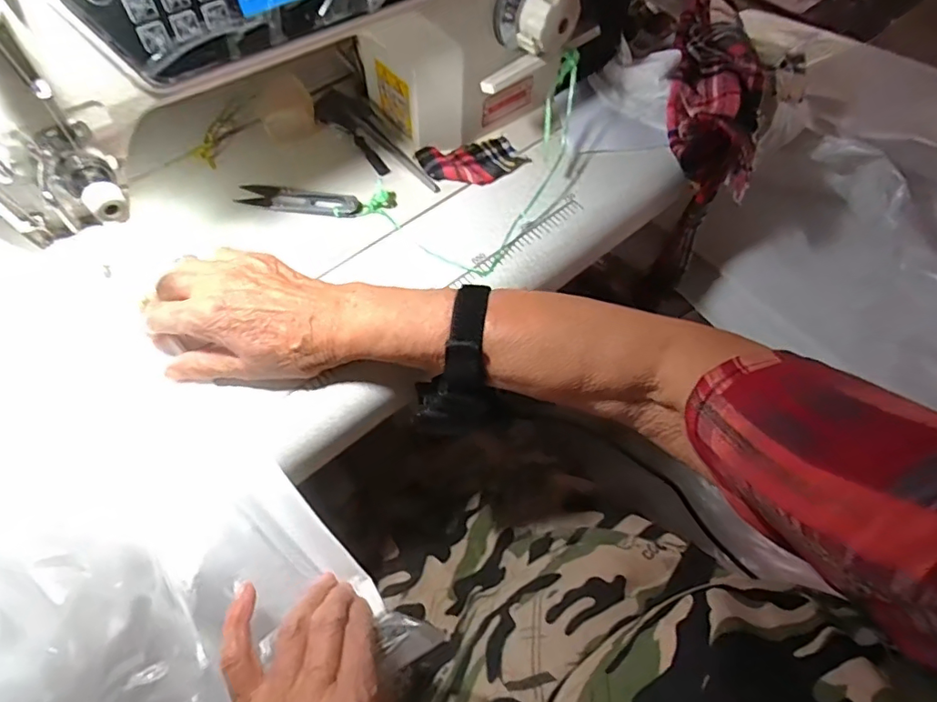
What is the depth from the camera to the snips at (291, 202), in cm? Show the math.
Edges: (240, 188), (361, 203)
True span parallel to the image plane ~ 9.8 cm
Span in pixels = sqrt((361 - 240)**2 + (203 - 188)**2) = 122 px
Focal length ~ 540 px
Distance = focal length * true span / span in pixels = 540 * 9.8 / 122 = 43.4 cm
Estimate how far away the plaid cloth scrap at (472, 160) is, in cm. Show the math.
Edges: (425, 172), (529, 158)
True span parallel to the image plane ~ 8.9 cm
Span in pixels = sqrt((529 - 425)**2 + (172 - 158)**2) = 105 px
Distance = focal length * true span / span in pixels = 540 * 8.9 / 105 = 45.8 cm
